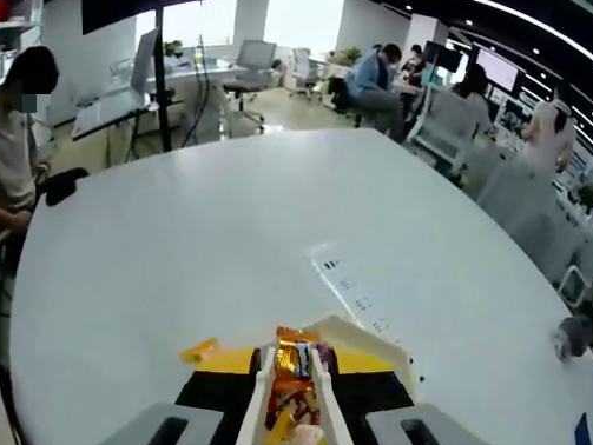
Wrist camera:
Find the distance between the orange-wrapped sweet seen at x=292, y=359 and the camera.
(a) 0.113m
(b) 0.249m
(a)
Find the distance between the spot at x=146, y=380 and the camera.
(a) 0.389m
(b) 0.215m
(b)
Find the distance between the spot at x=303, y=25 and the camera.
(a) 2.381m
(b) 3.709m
(b)
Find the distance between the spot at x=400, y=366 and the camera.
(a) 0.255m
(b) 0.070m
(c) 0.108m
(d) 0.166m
(a)
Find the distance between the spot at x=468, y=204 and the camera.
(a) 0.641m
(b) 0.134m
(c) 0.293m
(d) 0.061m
(a)
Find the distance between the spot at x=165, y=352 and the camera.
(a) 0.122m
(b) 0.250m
(b)
